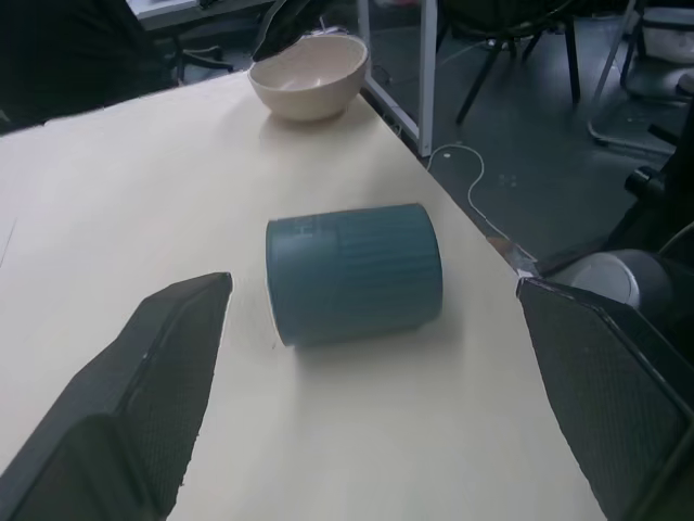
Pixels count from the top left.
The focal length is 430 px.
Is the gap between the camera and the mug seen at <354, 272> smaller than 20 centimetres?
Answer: no
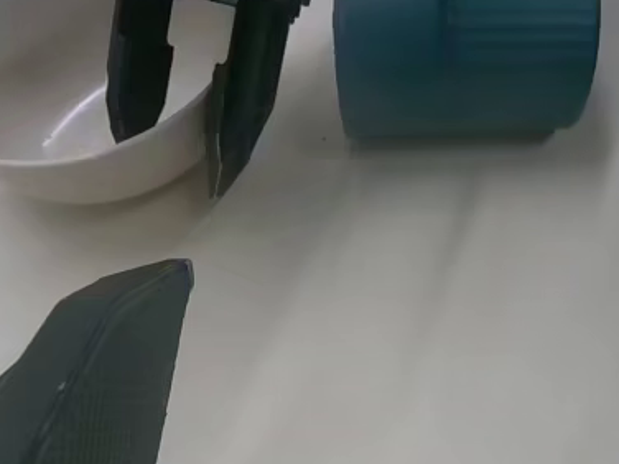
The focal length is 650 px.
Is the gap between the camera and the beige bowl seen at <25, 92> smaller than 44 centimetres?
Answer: yes
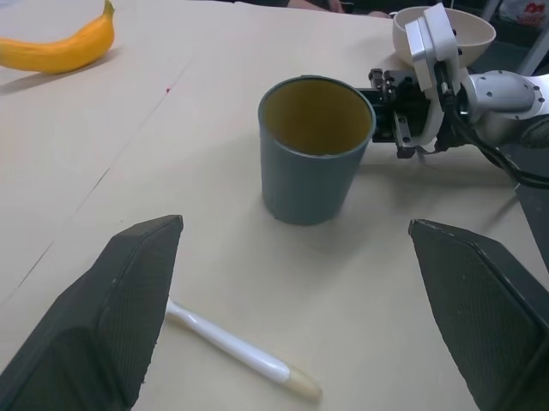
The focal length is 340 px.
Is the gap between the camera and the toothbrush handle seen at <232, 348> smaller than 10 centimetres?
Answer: no
